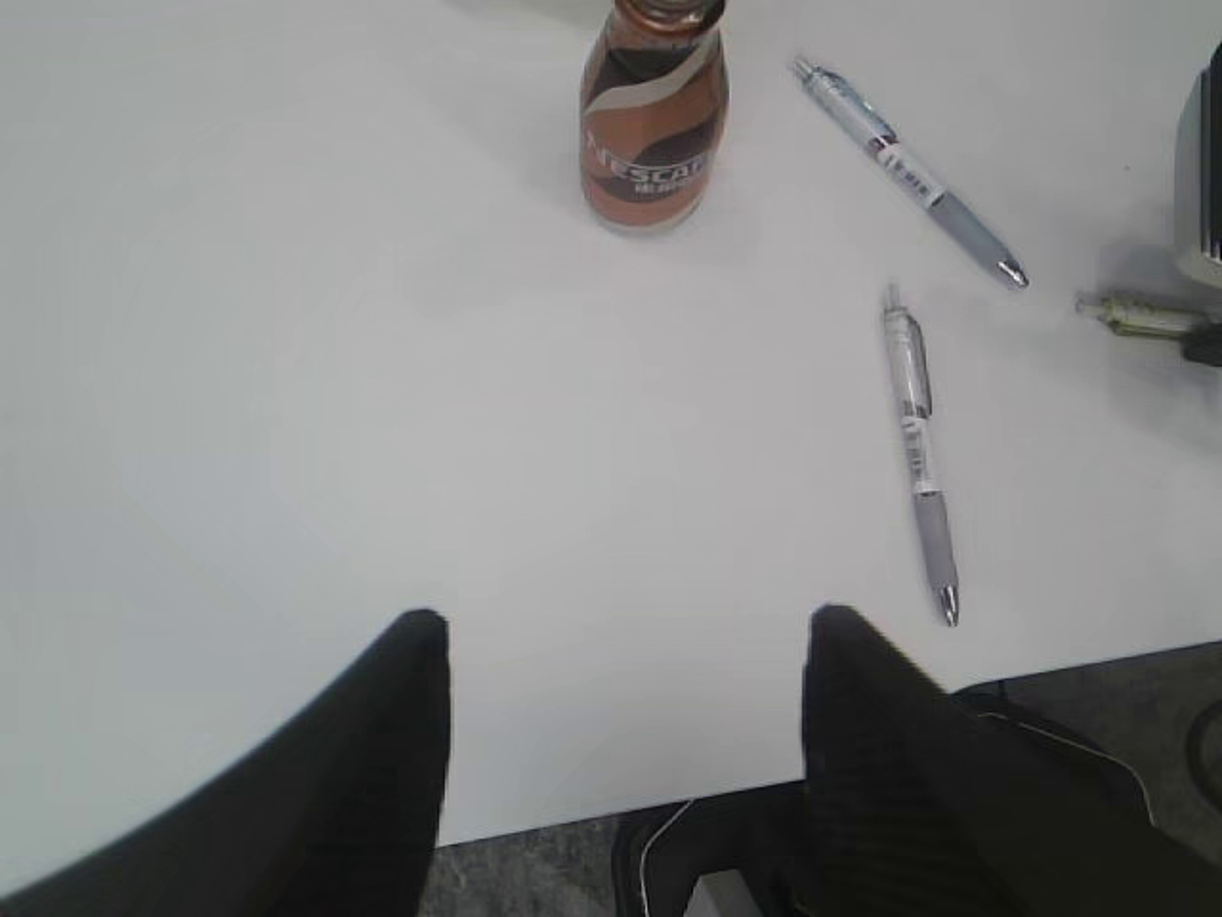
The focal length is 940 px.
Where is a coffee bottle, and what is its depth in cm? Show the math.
Pixel: (655, 86)
Endpoints: (581, 114), (724, 114)
Size in the image = 724 - 581 = 143 px
True size: about 5.4 cm
Distance from the camera = focal length * true size / size in the image = 940 * 5.4 / 143 = 35.5 cm
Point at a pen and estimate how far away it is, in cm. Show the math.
Pixel: (825, 86)
Endpoints: (797, 57), (1027, 287)
Size in the image = sqrt((1027 - 797)^2 + (287 - 57)^2) = 325 px
True size: about 15.1 cm
Distance from the camera = focal length * true size / size in the image = 940 * 15.1 / 325 = 43.7 cm
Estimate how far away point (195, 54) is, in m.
0.437
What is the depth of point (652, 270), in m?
0.423
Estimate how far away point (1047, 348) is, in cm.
42.3
